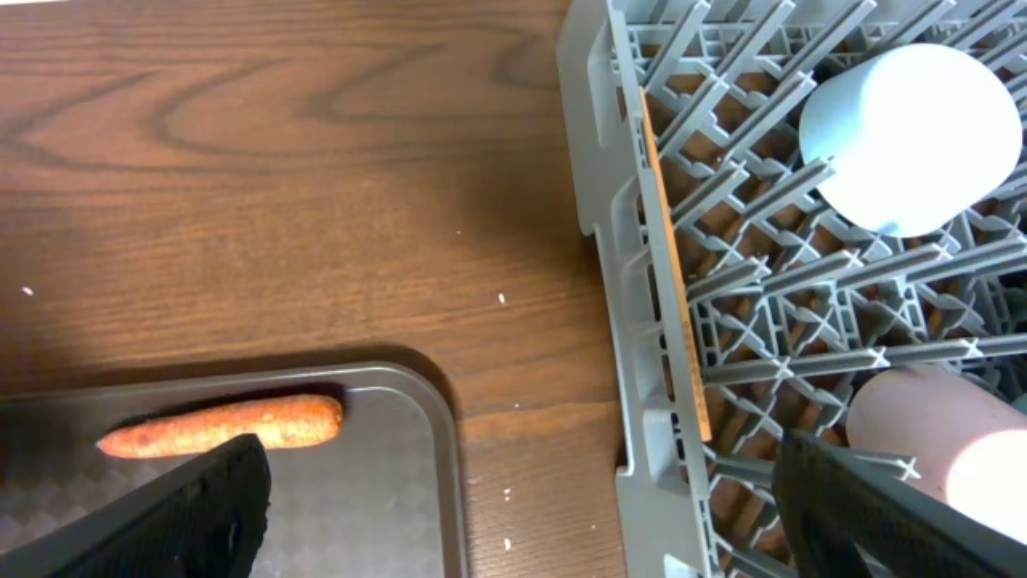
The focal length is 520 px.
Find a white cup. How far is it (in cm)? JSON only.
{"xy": [910, 119], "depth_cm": 28.7}
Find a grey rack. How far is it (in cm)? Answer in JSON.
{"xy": [828, 302], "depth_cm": 34.6}
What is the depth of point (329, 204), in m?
0.348
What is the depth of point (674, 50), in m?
0.333
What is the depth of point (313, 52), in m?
0.373
